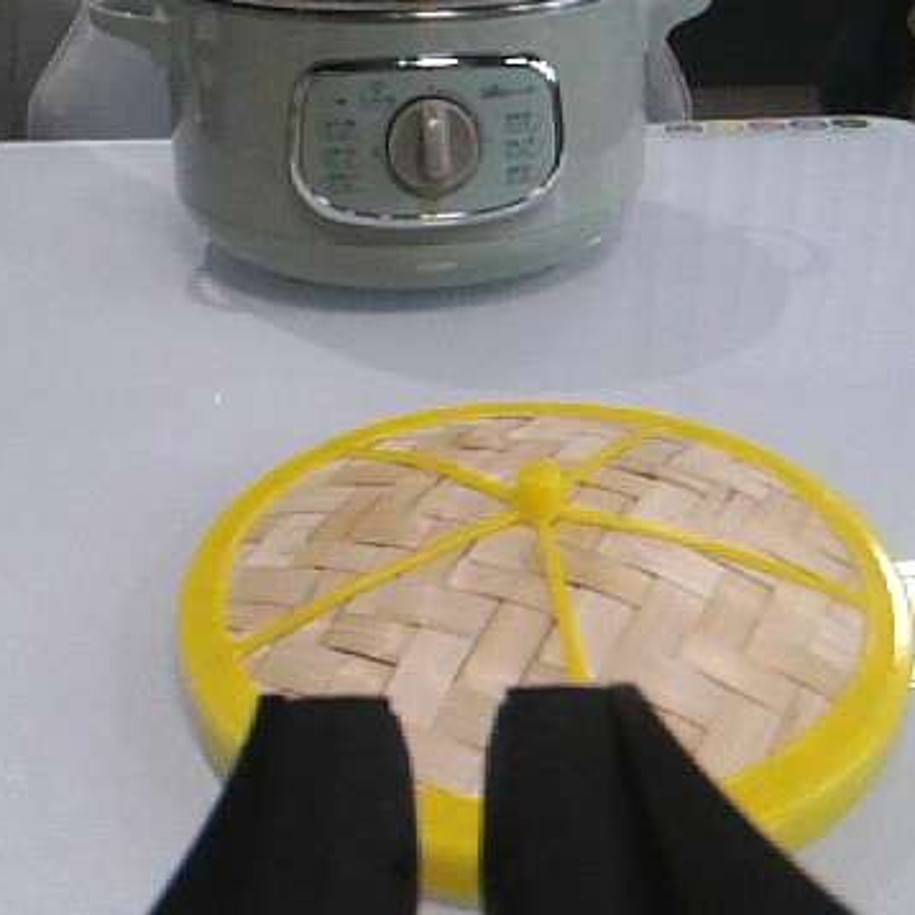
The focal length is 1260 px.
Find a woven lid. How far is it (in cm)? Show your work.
Location: (440, 561)
Edges: (192, 691), (897, 585)
Size in pixels = √((897 − 192)² + (691 − 585)²) = 713 px
True size ≈ 21.0 cm
Depth = focal length × true size ÷ size in pixels = 1260 × 21.0 ÷ 713 = 37.1 cm
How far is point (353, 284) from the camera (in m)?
0.597
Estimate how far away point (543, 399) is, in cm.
52.9
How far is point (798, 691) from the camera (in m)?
0.336
